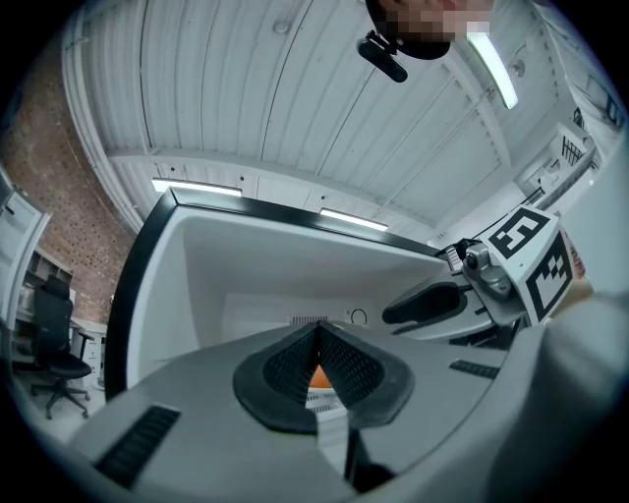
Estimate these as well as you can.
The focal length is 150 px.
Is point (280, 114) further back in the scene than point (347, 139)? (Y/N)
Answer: N.
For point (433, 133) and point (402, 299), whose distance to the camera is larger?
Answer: Point (433, 133).
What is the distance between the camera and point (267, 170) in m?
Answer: 1.50 m.
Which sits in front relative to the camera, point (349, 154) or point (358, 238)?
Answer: Point (358, 238).
